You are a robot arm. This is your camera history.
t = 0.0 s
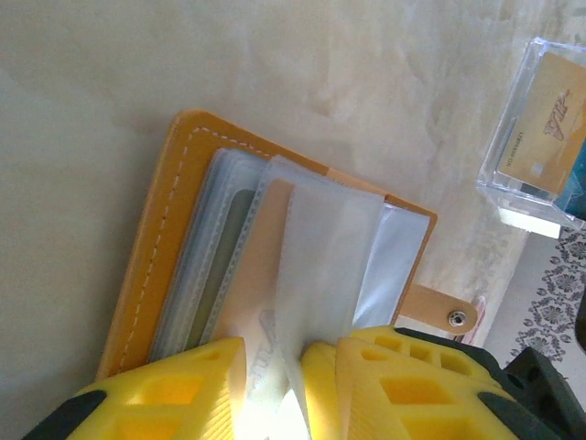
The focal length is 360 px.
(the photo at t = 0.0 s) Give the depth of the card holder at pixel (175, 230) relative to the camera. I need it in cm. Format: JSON {"answer_cm": 7.4}
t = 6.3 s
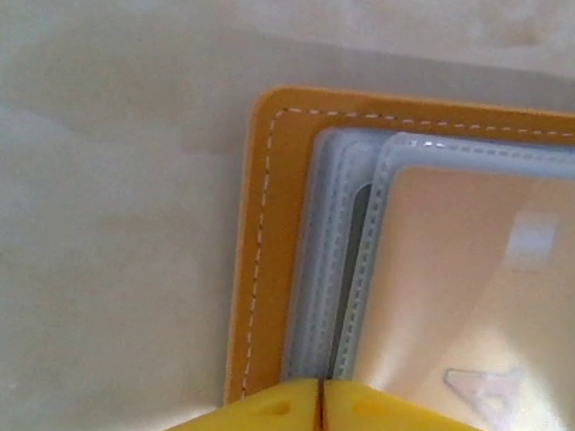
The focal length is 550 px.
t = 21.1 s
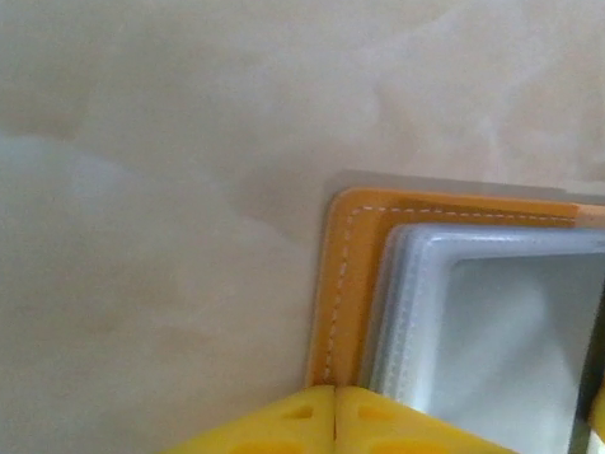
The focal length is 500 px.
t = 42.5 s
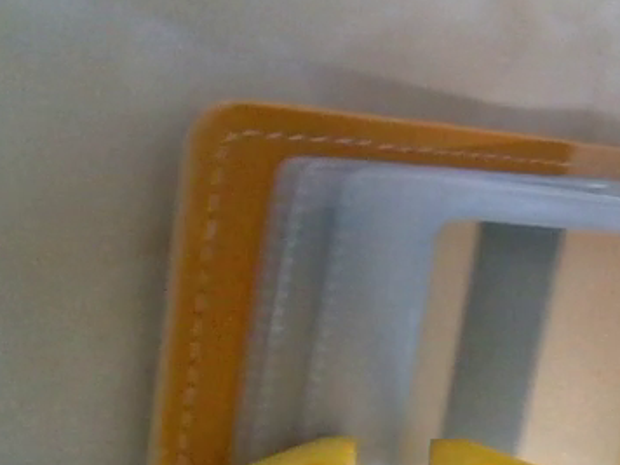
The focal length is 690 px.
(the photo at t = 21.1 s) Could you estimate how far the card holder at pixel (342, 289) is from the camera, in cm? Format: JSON {"answer_cm": 9.1}
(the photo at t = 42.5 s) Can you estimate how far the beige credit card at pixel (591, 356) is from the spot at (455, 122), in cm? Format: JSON {"answer_cm": 4.7}
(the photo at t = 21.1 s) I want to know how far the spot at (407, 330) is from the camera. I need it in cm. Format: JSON {"answer_cm": 9.4}
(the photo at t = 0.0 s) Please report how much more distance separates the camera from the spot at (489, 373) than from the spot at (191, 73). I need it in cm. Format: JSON {"answer_cm": 5.2}
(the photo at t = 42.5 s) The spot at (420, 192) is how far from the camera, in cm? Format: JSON {"answer_cm": 8.5}
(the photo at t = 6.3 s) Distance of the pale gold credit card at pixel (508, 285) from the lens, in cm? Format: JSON {"answer_cm": 9.4}
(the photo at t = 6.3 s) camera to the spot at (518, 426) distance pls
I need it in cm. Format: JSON {"answer_cm": 10.4}
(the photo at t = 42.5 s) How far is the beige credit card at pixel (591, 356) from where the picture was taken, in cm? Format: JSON {"answer_cm": 11.0}
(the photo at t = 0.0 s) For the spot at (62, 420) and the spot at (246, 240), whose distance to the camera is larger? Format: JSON {"answer": "spot at (246, 240)"}
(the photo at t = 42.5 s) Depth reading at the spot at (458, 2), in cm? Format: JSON {"answer_cm": 9.0}
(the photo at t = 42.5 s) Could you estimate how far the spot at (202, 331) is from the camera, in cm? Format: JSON {"answer_cm": 8.1}
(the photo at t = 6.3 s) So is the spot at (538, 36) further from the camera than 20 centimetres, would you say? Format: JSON {"answer": false}
